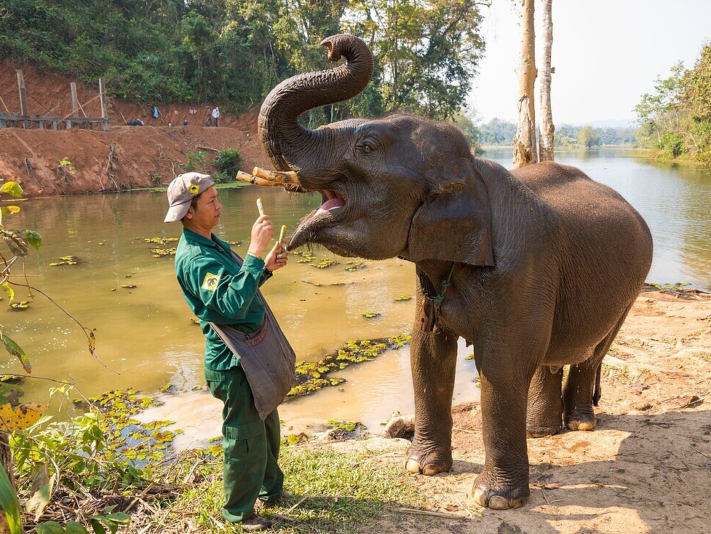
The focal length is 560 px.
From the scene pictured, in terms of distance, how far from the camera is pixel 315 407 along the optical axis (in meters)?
5.54

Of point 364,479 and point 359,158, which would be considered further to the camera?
point 364,479

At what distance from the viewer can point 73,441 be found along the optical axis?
133 inches

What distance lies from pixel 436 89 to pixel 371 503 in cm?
3456

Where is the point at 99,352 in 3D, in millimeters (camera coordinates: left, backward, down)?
(3135, -6878, 1051)

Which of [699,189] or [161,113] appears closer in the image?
[699,189]

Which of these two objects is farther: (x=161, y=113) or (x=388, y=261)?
(x=161, y=113)

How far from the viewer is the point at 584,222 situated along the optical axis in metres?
3.58

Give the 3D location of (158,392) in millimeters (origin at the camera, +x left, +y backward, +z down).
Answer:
(2058, -5864, 1306)

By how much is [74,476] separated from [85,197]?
23.1m

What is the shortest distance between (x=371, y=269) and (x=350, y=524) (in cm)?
851

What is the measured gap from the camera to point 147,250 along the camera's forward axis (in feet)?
42.5

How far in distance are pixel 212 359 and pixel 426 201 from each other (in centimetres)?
132

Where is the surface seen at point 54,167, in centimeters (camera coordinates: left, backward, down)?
(1293, -2418, -426)

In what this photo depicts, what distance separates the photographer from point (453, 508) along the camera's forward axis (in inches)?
126

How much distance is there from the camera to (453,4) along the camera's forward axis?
3264 cm

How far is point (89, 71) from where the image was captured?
117 ft

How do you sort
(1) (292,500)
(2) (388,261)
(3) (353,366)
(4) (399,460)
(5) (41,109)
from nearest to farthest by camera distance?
(1) (292,500)
(4) (399,460)
(3) (353,366)
(2) (388,261)
(5) (41,109)

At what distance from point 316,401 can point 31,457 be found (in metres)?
2.95

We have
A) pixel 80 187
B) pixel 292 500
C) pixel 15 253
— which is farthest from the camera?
pixel 80 187

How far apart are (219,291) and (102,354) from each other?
5.07 m

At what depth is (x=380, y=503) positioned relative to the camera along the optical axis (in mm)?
3185

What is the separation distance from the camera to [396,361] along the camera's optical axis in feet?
22.0
